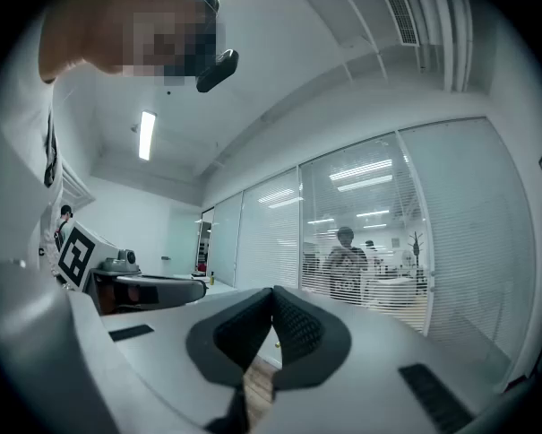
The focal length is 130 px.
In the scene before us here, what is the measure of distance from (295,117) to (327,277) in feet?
7.02

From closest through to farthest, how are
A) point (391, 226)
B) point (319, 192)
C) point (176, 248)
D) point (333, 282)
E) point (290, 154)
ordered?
1. point (391, 226)
2. point (333, 282)
3. point (319, 192)
4. point (290, 154)
5. point (176, 248)

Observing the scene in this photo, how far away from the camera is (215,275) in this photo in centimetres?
219.8

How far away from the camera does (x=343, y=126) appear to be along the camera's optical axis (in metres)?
1.21

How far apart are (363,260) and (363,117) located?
139.2cm

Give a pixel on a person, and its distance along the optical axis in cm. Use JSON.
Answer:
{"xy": [345, 259], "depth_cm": 99.1}

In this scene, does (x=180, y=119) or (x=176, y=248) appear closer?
(x=180, y=119)

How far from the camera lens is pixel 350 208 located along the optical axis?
3.435ft

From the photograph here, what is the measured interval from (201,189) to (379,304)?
13.582 ft

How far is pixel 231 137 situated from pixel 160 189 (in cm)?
213.1

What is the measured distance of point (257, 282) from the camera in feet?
5.00

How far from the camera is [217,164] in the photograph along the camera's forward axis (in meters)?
2.97

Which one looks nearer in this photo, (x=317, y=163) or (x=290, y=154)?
(x=317, y=163)

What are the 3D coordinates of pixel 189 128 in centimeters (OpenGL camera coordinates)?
(-145.3, 159.6, -197.0)

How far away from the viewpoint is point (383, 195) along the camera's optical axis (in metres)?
0.88

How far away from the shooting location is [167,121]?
171.4 cm

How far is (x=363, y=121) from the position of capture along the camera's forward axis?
106.5 centimetres

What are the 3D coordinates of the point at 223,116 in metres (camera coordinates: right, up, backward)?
(-0.752, 1.620, -1.822)
